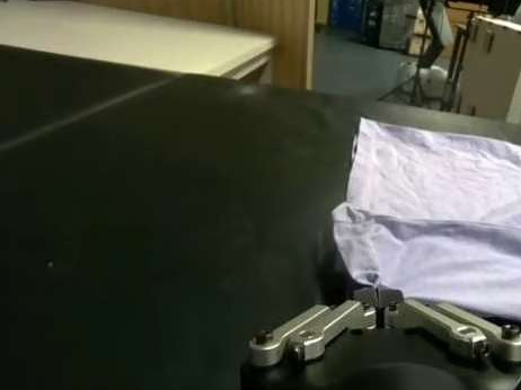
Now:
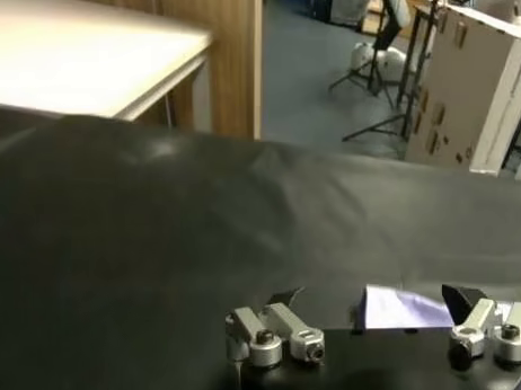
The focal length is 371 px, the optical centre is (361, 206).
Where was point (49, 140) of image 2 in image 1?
[179, 84]
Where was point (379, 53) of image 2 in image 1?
[422, 70]
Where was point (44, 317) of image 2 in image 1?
[193, 144]
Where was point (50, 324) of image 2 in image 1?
[196, 146]
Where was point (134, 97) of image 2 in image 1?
[223, 72]
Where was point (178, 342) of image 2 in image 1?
[260, 158]
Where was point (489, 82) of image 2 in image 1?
[511, 78]
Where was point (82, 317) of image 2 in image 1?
[211, 146]
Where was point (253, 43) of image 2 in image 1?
[306, 44]
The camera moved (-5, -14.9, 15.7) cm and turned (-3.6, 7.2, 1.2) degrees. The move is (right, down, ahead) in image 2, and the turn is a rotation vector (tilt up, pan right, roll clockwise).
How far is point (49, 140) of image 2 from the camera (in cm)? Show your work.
Match in image 1: (179, 84)
Lens distortion: small
With the camera's turn undone = (179, 84) rotated by (3.6, -7.2, -1.2) degrees = (108, 52)
Shift in y = 52 - 140 = -88 px
Pixels from centre = 52 - 206 = -154 px
Depth = (focal length * move down - pixels from centre * move ahead) / shift = (371 * (-14.9) - (-154) * 15.7) / (-88) = (-5527.9 - (-2417.8)) / (-88) = -3110.1 / (-88) = 35.3 cm
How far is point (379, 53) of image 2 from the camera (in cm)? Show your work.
Match in image 1: (422, 70)
Lens distortion: small
With the camera's turn undone = (422, 70) rotated by (3.6, -7.2, -1.2) degrees = (373, 44)
Shift in y = 44 - 53 = -9 px, too small to triangulate
Depth by eye ≈ 344.5 cm
